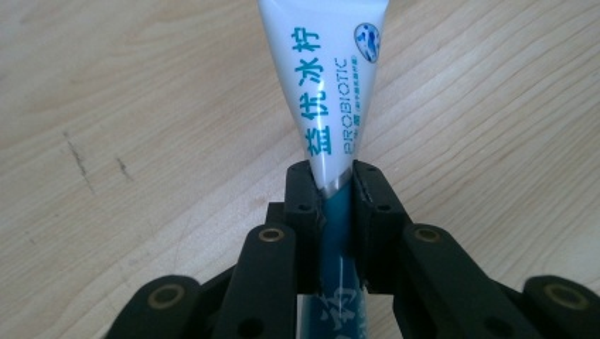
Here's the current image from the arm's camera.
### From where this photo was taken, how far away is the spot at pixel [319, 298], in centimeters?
about 8.5 centimeters

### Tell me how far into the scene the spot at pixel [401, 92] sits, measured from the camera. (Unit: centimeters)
about 16.4 centimeters

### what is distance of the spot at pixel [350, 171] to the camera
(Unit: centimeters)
about 9.3 centimeters

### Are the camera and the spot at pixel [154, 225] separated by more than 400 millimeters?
no

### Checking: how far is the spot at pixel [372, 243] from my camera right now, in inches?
about 3.1 inches

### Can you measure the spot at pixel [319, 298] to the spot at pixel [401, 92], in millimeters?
about 121 millimeters

